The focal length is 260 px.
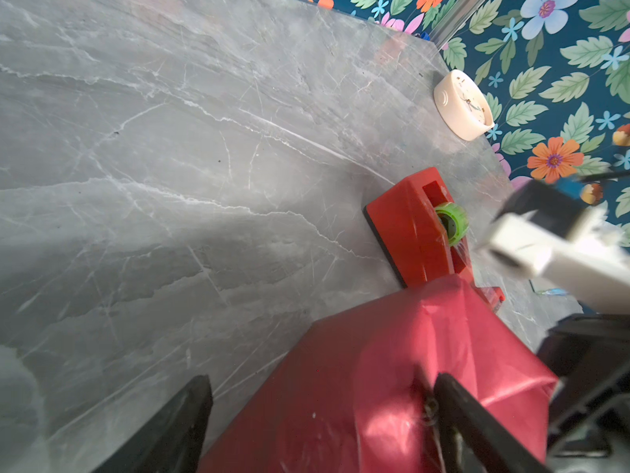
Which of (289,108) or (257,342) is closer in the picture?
(257,342)

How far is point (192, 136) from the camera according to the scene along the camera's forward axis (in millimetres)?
225

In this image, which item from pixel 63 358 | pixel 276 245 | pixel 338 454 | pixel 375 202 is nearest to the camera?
pixel 338 454

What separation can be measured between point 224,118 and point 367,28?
0.363 metres

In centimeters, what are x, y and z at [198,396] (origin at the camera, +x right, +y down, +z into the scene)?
(-3.6, 4.7, 8.4)

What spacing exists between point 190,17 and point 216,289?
0.844 feet

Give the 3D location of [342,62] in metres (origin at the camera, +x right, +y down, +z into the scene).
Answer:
(0.040, -0.234, 0.382)

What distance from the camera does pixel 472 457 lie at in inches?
3.04

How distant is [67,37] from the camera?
0.204 meters

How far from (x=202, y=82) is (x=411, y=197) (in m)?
0.219

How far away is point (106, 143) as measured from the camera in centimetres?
19.2

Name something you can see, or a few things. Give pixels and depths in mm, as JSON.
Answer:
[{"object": "tape dispenser", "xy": [406, 229], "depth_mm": 261}]

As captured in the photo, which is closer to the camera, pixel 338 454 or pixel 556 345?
pixel 338 454

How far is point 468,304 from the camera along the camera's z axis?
0.354 feet

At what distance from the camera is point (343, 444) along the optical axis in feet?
0.253

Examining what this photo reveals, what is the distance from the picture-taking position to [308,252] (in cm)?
24.2

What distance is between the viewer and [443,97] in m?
0.481

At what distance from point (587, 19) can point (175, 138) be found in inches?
28.02
